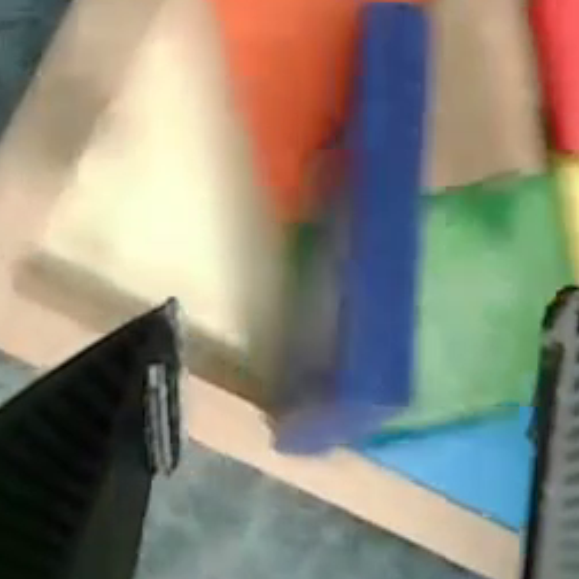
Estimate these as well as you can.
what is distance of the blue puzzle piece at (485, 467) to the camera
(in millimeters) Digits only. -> 152
